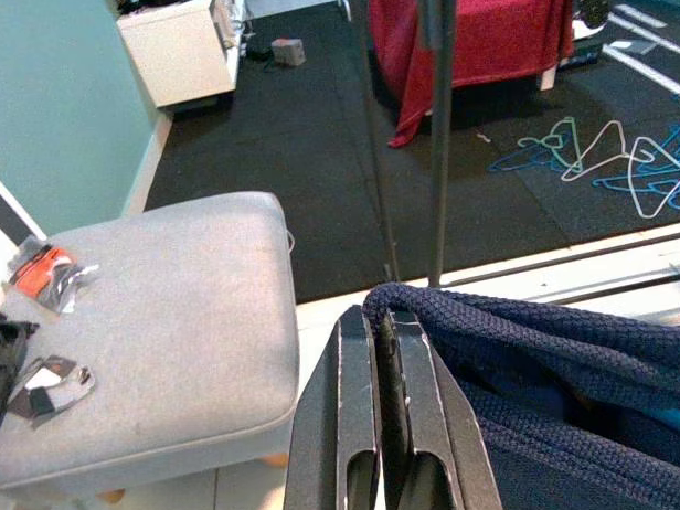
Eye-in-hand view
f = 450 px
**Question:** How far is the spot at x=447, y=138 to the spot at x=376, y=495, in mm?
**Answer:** 483 millimetres

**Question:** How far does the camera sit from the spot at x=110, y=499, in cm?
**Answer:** Its depth is about 87.9 centimetres.

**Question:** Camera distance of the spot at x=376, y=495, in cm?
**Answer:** Close to 6.6 centimetres.

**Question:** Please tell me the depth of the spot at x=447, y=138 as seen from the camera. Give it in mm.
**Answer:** Depth: 504 millimetres.

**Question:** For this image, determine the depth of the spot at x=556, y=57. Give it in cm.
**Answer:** Close to 144.6 centimetres.

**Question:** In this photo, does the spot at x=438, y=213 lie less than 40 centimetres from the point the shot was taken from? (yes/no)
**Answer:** no

